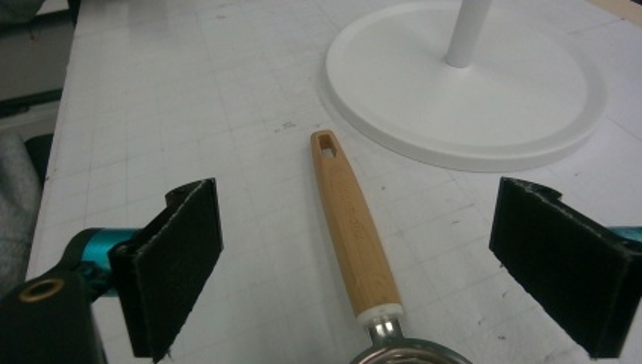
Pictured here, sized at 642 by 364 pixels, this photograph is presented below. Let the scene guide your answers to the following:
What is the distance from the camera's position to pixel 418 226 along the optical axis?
17.9cm

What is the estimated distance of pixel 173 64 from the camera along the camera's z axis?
291mm

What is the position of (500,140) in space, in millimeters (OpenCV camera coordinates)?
(110, -25, 201)

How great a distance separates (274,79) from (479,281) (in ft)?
0.680

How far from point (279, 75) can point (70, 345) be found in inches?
10.03

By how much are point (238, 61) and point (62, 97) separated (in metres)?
0.147

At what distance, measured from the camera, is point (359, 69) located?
0.834 feet

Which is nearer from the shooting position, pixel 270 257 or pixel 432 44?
pixel 270 257

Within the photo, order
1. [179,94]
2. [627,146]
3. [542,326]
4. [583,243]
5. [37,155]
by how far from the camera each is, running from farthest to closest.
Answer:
[37,155] > [179,94] > [627,146] > [542,326] > [583,243]

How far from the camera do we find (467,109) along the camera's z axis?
0.220 meters

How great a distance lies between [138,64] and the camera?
0.966 ft

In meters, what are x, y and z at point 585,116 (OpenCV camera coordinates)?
(0.173, -0.043, 0.213)

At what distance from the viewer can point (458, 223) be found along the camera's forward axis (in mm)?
180

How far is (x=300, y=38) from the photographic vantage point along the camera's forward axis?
311 millimetres

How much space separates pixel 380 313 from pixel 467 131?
0.131 meters

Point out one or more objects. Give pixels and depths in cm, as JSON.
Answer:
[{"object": "handle", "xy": [352, 228], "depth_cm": 16.0}]

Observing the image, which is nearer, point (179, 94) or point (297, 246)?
point (297, 246)

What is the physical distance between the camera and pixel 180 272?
73 millimetres
